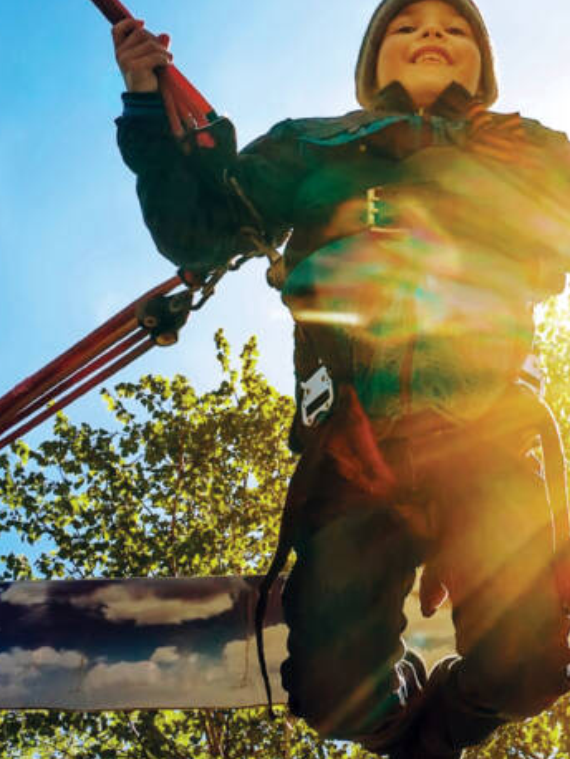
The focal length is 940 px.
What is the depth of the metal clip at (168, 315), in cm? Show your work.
Edges: (136, 316), (190, 316)
Physical size ≈ 17.7 cm
Size in the image = 190 - 136 = 54 px
Depth = focal length * physical size / size in the image = 940 * 17.7 / 54 = 308.1 cm
